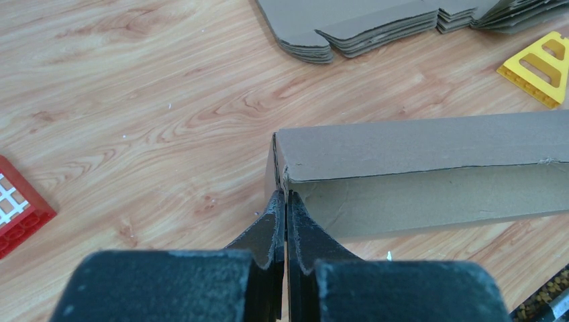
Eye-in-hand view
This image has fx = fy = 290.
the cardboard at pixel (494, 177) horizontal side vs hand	right
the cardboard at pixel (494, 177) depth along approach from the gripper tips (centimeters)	1.4
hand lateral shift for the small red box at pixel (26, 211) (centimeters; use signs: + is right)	-25.1
